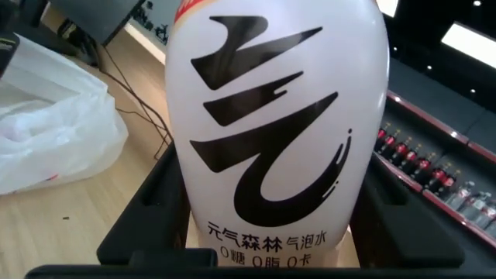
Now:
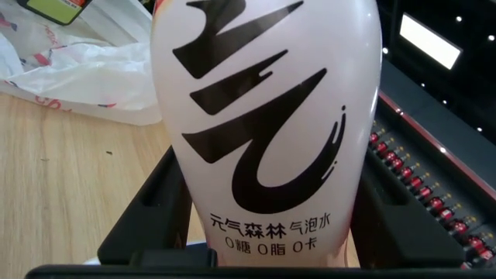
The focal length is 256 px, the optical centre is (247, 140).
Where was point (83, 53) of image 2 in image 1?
[13, 128]
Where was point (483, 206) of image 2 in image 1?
[439, 141]
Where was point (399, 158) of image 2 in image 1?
hidden
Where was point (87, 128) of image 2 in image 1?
[38, 202]
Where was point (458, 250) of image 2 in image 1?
on the gripper
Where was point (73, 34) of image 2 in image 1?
[0, 105]
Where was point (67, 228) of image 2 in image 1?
out of view
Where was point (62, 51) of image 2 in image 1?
out of view
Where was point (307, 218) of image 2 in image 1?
moved
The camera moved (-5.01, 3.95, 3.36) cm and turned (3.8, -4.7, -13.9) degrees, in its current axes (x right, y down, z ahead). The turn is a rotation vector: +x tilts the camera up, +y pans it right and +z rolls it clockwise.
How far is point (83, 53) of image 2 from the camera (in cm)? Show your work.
Match in image 1: (13, 128)
Lens distortion: small
Without the rotation = (13, 128) rotated by (-3.8, 4.7, 13.9) degrees = (57, 96)
Disparity in y = 96 − 53 = 43 px
Pixels from centre = 96 − 140 = -44 px
Depth = (focal length × move down − pixels from centre × move ahead) / disparity = (256 × 3.95 − (-44) × 3.36) / 43 = (1011.2 − (-147.84)) / 43 = 1159.04 / 43 = 27.0 cm
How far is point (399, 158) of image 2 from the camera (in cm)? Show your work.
Match in image 1: hidden, so can't triangulate
Depth ≈ 161.0 cm
